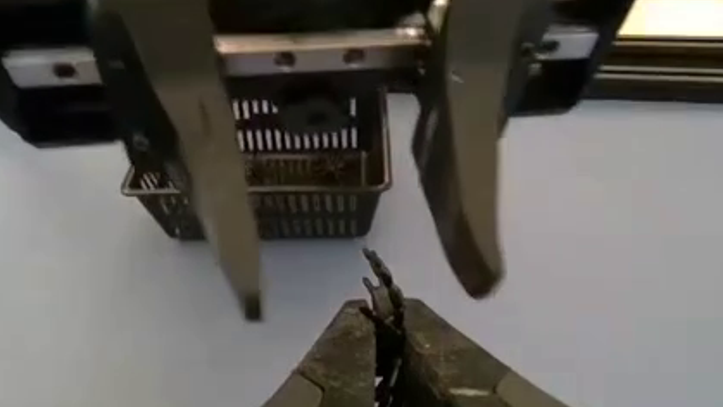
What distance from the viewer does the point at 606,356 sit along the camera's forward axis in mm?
290

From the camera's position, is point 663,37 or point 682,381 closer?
point 682,381

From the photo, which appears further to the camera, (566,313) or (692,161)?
(692,161)

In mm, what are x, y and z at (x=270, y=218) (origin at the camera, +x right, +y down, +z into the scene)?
(-55, 9, 332)

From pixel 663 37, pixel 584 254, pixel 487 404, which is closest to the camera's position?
pixel 487 404

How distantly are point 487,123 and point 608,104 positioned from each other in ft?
1.187

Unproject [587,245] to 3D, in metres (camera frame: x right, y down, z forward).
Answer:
(0.136, 0.026, 0.347)

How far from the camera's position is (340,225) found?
0.338 meters

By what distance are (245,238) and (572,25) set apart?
0.112 meters

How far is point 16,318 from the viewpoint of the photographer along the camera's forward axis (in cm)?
31.1

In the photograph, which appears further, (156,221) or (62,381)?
(156,221)

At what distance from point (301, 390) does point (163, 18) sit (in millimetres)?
96

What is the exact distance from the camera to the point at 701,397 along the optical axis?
0.897 feet

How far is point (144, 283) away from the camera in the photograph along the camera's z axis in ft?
1.080

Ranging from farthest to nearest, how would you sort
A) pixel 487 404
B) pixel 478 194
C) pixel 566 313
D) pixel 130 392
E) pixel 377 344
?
pixel 566 313, pixel 130 392, pixel 478 194, pixel 377 344, pixel 487 404

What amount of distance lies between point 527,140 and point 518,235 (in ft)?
0.326

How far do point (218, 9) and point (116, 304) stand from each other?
0.762 ft

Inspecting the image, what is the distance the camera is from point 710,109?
448mm

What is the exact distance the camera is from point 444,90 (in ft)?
0.462

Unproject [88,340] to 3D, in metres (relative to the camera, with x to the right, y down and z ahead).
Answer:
(-0.153, 0.077, 0.299)

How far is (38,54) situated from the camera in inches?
5.44

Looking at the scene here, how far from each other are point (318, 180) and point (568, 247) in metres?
0.168

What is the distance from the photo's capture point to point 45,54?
0.139 meters
